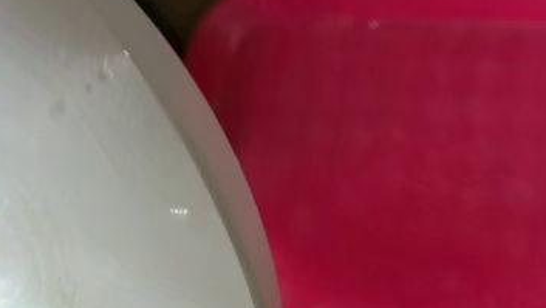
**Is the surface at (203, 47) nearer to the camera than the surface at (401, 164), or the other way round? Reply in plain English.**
The surface at (401, 164) is the nearer one.

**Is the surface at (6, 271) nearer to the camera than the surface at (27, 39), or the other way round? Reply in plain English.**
The surface at (27, 39) is the nearer one.

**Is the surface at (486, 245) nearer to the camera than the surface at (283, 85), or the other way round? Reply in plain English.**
The surface at (486, 245) is the nearer one.

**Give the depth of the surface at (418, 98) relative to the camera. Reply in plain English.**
Estimated at 8.8 in.

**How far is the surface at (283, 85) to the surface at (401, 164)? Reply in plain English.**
The distance is about 2.7 in.

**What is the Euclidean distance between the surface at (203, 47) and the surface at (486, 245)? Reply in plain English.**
That's roughly 6.5 in.

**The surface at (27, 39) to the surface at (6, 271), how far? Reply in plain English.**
Looks like 2.6 in.

